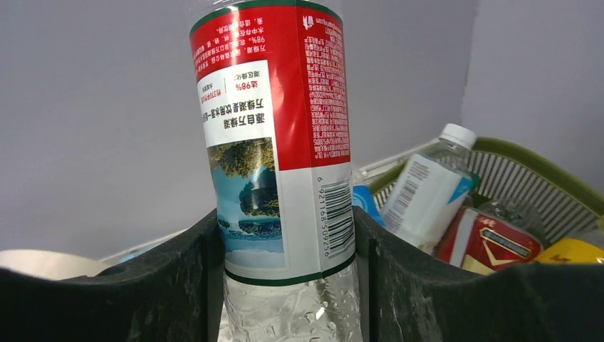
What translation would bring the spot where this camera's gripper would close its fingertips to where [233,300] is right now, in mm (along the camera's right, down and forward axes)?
(-18, 27, -39)

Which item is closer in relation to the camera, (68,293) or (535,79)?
(68,293)

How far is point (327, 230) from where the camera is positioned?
10.3 cm

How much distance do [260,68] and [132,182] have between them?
1.901 ft

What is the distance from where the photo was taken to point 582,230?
0.916 feet

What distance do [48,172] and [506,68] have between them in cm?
74.3

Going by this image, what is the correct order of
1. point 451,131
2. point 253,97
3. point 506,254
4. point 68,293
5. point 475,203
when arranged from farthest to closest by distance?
point 475,203, point 451,131, point 506,254, point 253,97, point 68,293

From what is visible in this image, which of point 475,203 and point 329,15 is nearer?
point 329,15

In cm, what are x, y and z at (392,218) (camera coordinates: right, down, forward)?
(8.4, 4.3, 29.2)

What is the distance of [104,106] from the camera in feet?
1.446

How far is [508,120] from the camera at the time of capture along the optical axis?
19.08 inches

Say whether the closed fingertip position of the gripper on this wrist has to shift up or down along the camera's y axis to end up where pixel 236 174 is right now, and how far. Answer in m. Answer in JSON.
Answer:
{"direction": "up", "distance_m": 0.018}

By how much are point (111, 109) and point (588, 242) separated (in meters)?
0.554

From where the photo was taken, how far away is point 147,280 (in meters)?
0.064

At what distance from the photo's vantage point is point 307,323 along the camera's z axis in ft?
0.342

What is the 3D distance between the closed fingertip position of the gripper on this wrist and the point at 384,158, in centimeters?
57.3

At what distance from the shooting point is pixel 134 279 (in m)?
0.063

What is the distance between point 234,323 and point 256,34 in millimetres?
101

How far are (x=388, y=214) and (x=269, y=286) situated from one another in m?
0.217

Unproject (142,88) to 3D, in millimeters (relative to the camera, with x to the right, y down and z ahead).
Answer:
(-228, -119, 432)

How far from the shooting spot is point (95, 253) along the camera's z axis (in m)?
0.752

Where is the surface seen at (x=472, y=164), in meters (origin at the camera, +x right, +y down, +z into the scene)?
(0.186, -0.010, 0.338)

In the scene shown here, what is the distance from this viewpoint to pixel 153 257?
0.085 meters

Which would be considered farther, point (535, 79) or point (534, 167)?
point (535, 79)

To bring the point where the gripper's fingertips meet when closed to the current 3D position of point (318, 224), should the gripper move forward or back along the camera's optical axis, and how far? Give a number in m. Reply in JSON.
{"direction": "back", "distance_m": 0.048}

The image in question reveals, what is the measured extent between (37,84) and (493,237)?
551 millimetres

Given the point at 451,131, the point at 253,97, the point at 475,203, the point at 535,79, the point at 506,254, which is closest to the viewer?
the point at 253,97
